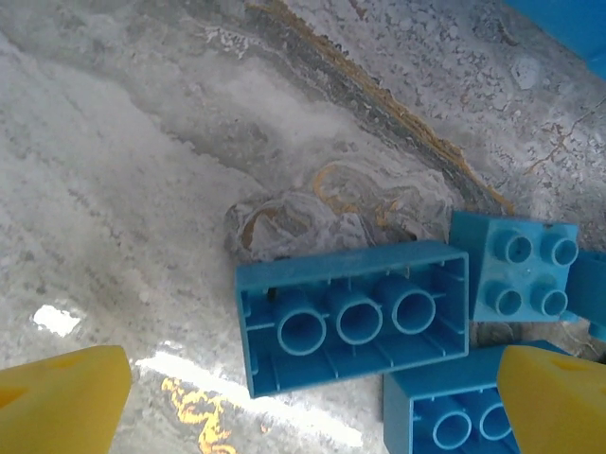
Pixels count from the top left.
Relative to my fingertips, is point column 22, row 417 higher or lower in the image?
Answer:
lower
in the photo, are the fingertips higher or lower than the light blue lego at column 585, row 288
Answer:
lower
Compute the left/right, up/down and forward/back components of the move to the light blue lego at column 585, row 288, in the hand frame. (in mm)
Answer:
87 millimeters to the right, then 4 millimeters up, then 29 millimeters forward
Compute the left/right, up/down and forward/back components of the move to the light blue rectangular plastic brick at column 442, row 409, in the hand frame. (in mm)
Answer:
40 millimeters to the right, then 27 millimeters down, then 9 millimeters forward
